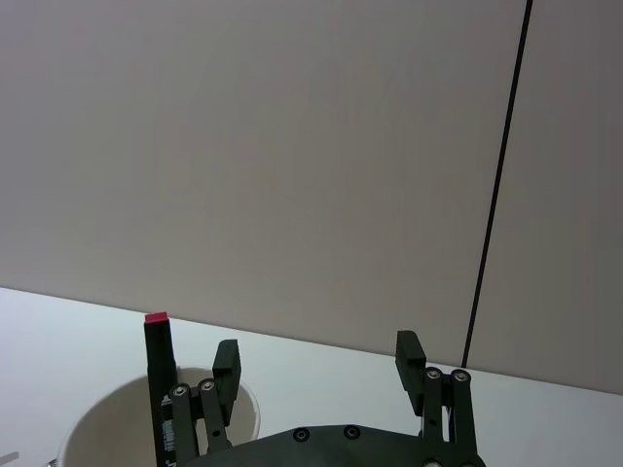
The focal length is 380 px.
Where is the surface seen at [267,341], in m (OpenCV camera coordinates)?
(-0.046, 0.120, 0.426)

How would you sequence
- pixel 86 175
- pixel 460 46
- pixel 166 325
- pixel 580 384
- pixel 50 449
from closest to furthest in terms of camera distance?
pixel 166 325 → pixel 460 46 → pixel 50 449 → pixel 580 384 → pixel 86 175

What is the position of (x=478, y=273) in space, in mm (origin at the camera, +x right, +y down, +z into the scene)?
(161, 38, 362)

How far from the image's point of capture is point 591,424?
326 mm

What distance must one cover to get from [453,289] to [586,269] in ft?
0.370

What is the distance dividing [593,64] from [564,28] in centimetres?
3.4

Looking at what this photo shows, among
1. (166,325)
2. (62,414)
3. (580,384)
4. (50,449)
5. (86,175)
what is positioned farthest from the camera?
(86,175)

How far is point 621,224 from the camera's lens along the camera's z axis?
31.1cm

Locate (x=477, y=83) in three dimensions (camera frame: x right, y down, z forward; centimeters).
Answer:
(13.3, -11.9, 29.9)

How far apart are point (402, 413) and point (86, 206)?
0.419 m

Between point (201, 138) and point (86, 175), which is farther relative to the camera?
point (86, 175)

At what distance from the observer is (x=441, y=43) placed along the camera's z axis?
295 millimetres

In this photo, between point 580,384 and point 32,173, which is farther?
point 32,173

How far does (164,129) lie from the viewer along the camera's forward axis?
1.286 feet

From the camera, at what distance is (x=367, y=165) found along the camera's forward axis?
13.77 inches

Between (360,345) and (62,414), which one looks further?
(360,345)

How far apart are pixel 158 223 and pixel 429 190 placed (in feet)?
0.982

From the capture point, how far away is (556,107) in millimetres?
291

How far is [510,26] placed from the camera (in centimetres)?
27.9

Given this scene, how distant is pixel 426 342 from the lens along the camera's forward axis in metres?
0.408

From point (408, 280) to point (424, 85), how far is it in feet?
0.604

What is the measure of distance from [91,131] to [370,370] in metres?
0.390

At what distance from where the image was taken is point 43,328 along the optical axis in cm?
45.7
